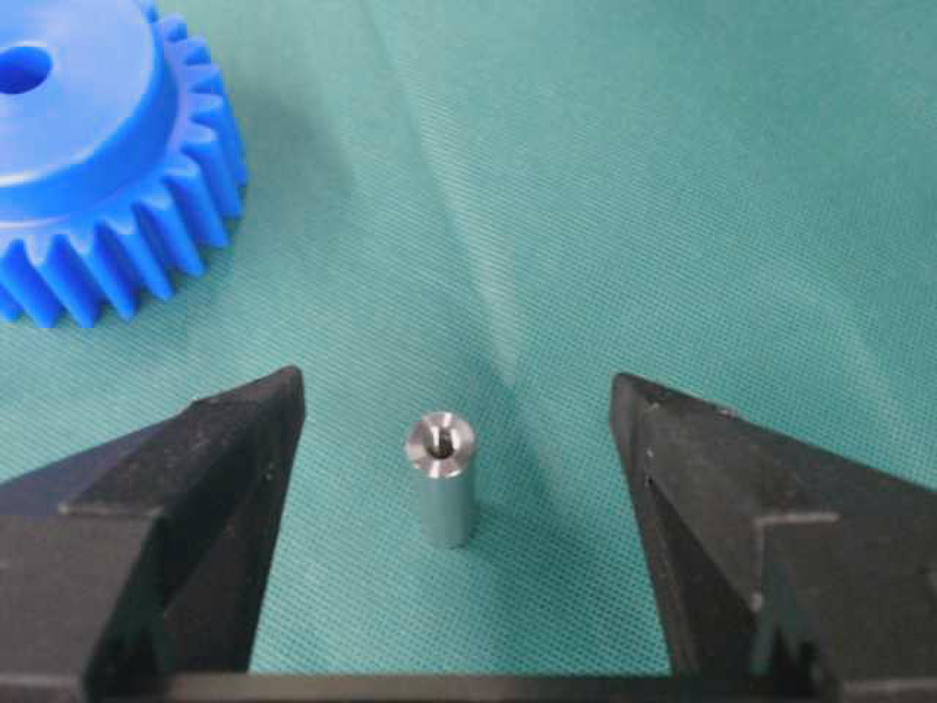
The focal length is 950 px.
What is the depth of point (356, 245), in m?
0.233
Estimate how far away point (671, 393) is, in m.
0.138
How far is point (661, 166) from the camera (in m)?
0.243
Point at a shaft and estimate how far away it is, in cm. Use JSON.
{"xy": [441, 481], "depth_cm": 16.3}
